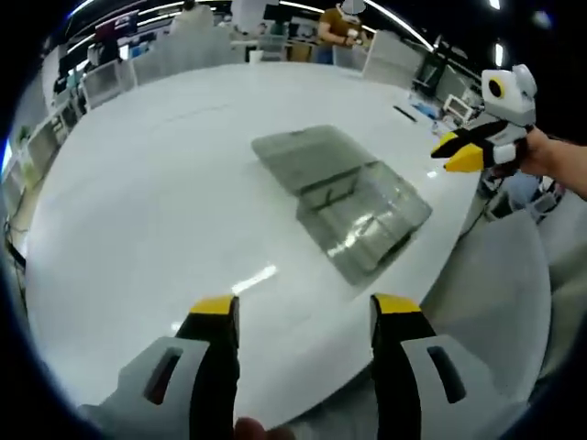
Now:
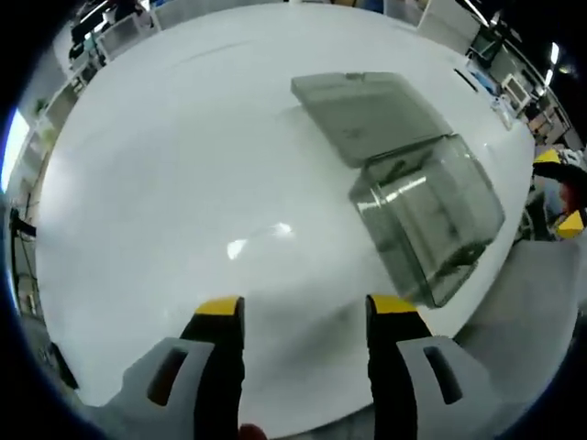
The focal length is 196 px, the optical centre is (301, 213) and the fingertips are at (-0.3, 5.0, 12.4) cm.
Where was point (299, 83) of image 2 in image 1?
[256, 144]
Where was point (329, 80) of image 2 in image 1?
[279, 138]
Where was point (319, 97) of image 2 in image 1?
[272, 152]
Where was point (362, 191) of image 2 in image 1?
[304, 212]
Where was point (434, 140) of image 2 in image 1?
[357, 169]
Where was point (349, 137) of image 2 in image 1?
[293, 177]
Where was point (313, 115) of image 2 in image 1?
[267, 166]
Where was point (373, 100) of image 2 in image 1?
[312, 148]
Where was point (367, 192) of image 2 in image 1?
[307, 213]
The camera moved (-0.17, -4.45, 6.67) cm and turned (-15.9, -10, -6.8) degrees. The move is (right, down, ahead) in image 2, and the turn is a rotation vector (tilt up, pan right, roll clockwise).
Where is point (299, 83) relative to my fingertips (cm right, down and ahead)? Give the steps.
In image 1: (256, 144)
Lens distortion: too large to triangulate
Estimated depth ≈ 16.4 cm
Right of the camera ≈ -0.2 cm
Down from the camera ≈ -12.9 cm
Offset = (right, down, depth) − fingertips = (-0.2, -12.9, 16.4) − (-0.3, 5.0, 12.4) = (0.1, -17.9, 4.0) cm
Between the fingers? no
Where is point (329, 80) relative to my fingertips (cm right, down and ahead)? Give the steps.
In image 1: (279, 138)
Lens distortion: too large to triangulate
Estimated depth ≈ 17.5 cm
Right of the camera ≈ 3.1 cm
Down from the camera ≈ -14.5 cm
Offset = (right, down, depth) − fingertips = (3.1, -14.5, 17.5) − (-0.3, 5.0, 12.4) = (3.4, -19.5, 5.1) cm
Between the fingers? no
